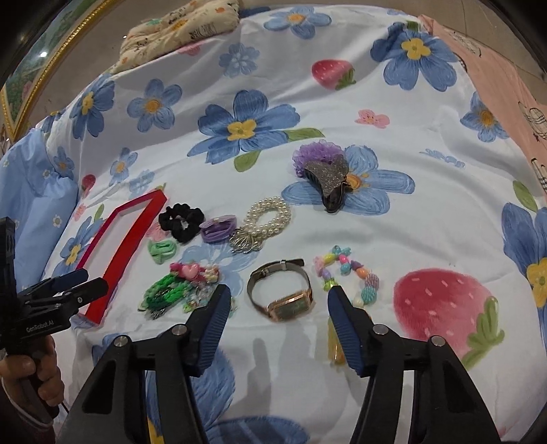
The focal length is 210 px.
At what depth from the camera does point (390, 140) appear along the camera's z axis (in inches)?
13.15

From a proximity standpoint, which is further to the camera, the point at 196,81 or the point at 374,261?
the point at 196,81

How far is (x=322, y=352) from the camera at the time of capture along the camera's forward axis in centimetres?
14.1

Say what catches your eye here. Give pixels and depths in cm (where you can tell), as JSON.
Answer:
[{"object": "folded patterned cloth", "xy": [178, 24]}, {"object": "colourful bead bracelet", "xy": [348, 277]}, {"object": "wristwatch", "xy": [281, 293]}, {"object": "purple frilly scrunchie", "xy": [313, 153], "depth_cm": 29.8}]

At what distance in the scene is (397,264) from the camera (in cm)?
17.4

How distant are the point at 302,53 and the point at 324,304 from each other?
0.580 meters

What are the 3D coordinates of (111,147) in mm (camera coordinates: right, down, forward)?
(-562, -294, 500)

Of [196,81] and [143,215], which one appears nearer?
[143,215]

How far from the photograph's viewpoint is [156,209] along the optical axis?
361 millimetres

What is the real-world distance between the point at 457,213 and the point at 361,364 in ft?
0.799

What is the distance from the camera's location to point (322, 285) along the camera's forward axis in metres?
0.184

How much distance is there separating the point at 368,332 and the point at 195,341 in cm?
7.0

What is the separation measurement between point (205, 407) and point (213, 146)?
0.506 metres

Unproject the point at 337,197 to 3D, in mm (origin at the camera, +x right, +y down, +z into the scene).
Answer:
(71, -44, 240)

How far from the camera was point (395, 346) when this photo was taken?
2.47 inches

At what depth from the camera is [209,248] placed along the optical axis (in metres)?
0.257

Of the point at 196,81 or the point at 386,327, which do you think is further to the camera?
the point at 196,81

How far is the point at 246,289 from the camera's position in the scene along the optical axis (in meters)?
0.197
